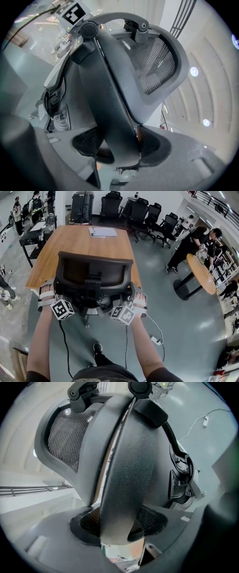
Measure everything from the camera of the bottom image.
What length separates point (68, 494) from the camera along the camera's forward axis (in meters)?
1.54
